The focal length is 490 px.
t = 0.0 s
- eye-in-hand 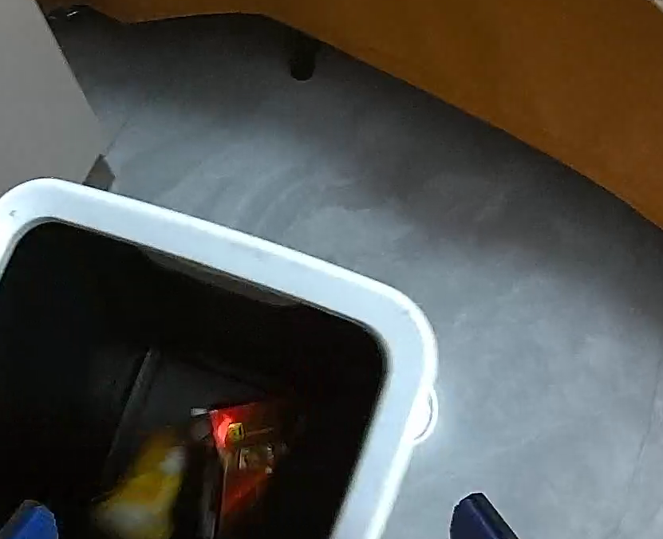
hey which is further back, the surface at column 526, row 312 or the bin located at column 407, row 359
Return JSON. {"result": "surface at column 526, row 312"}
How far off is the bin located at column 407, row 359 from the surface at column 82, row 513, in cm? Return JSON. {"result_cm": 31.8}
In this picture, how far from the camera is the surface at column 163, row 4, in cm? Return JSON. {"result_cm": 43.0}
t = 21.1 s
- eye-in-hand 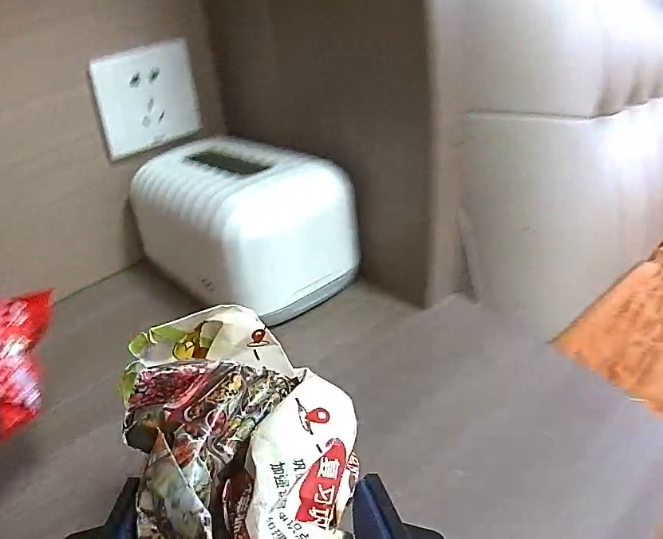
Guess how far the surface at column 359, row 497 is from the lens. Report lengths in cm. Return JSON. {"result_cm": 10.2}
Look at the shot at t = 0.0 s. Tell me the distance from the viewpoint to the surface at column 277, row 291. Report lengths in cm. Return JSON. {"result_cm": 19.4}
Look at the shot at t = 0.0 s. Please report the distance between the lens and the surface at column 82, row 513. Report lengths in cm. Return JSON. {"result_cm": 33.0}
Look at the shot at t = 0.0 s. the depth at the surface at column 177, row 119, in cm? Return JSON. {"result_cm": 55.0}
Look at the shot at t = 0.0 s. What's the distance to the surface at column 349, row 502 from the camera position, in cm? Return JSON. {"result_cm": 17.1}
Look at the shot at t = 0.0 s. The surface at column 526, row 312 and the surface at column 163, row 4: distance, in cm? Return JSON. {"result_cm": 50.6}
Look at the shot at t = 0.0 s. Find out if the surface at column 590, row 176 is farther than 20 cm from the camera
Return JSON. {"result": true}
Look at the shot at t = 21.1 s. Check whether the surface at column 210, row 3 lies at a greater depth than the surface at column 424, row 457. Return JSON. {"result": true}
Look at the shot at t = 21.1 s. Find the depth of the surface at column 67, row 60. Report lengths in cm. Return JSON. {"result_cm": 31.6}
